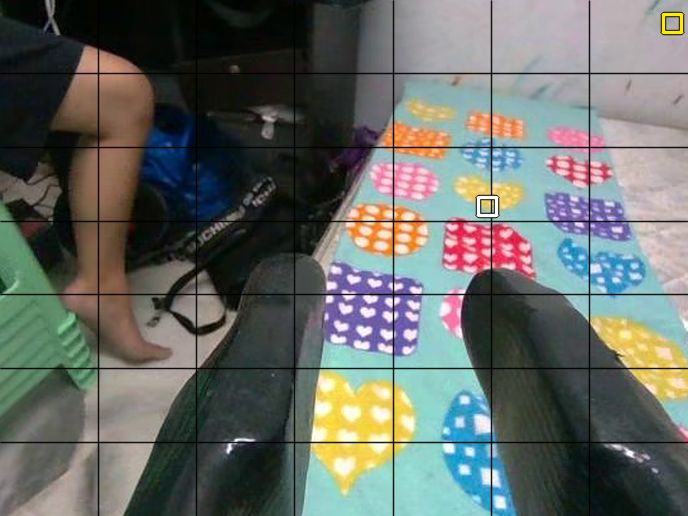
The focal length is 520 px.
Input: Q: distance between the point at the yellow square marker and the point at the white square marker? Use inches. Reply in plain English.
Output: Just about 29.8 inches.
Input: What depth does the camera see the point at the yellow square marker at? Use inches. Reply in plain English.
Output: The camera is 45.6 inches from the point at the yellow square marker.
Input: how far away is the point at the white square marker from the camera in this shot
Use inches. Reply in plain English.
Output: That's 34.1 inches.
